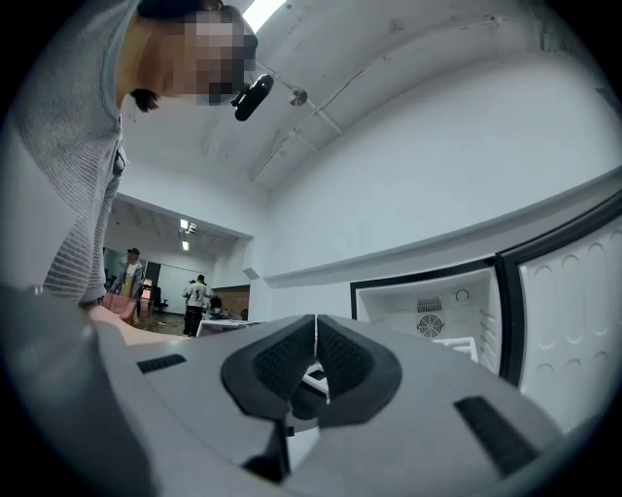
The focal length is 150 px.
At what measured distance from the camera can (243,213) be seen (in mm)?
2326

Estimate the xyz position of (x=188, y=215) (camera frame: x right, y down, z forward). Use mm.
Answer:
(-1802, -448, 1701)

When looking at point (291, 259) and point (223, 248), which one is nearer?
point (291, 259)

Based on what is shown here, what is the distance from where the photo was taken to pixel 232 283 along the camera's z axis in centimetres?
341.4

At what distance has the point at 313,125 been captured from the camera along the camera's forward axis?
1565 mm

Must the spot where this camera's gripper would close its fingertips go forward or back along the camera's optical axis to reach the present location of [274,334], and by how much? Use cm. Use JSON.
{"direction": "back", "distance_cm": 3.0}

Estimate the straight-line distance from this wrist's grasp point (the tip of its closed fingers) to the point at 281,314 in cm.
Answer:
198.6

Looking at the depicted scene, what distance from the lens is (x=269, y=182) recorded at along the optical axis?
8.513 feet

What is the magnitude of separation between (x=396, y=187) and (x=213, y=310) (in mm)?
3434

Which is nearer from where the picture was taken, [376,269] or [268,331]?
[268,331]

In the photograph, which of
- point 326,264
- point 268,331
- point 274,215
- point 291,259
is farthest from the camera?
point 274,215

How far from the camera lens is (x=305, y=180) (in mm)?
1963

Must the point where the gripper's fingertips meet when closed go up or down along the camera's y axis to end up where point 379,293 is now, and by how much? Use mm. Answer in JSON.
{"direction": "down", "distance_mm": 105}

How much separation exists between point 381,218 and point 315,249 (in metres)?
0.71

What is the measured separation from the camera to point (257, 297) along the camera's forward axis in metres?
2.10

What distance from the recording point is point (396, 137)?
1.04m

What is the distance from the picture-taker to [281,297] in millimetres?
1927

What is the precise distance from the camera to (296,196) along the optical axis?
201.6 centimetres

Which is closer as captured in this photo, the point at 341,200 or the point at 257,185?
the point at 341,200

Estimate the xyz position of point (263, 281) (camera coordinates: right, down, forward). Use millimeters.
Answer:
(-779, 555, 2179)

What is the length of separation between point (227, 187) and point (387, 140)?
243.3 centimetres

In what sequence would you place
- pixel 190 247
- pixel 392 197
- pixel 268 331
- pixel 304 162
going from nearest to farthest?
1. pixel 268 331
2. pixel 392 197
3. pixel 304 162
4. pixel 190 247

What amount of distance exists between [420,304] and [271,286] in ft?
6.70

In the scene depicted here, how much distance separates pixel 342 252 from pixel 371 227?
0.32 metres

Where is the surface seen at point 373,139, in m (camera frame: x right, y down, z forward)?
(0.601, -1.083, 1.233)

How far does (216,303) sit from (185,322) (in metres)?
1.09

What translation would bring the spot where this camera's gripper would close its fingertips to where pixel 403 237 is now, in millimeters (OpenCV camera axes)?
(601, -113, 780)
